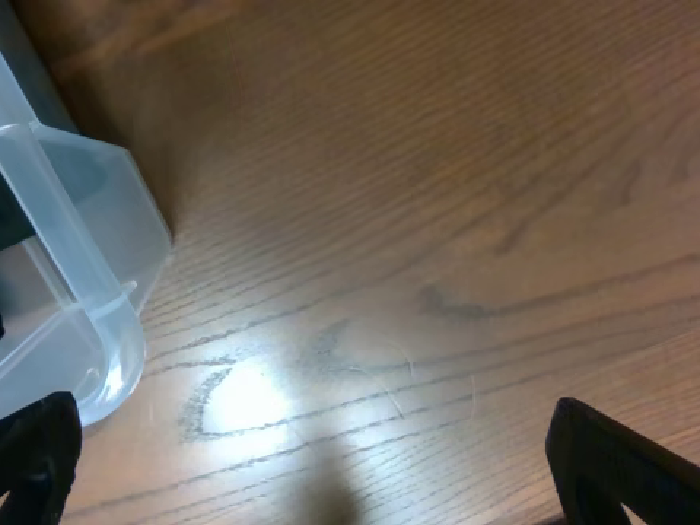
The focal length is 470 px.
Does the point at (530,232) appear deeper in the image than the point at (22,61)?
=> Yep.
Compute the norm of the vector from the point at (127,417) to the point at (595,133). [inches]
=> ~12.9 inches.
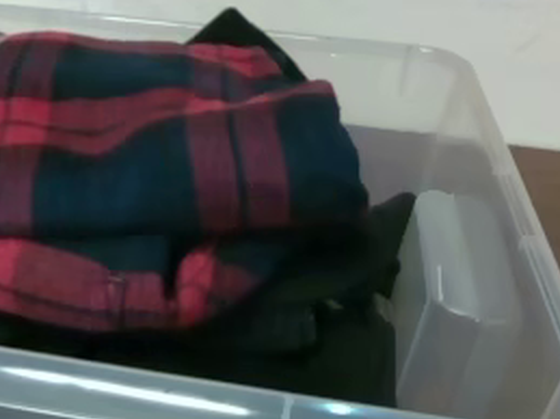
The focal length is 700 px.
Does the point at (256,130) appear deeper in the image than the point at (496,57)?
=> Nope.
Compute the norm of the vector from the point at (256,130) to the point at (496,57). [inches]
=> ~16.0 inches.
